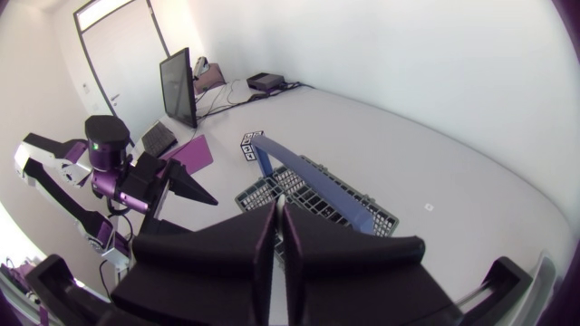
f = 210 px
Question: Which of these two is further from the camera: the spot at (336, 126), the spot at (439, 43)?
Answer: spot at (336, 126)

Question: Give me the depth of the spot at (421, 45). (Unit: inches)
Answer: 15.8

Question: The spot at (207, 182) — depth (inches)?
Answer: 23.1

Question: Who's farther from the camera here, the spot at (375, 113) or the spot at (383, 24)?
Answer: spot at (375, 113)

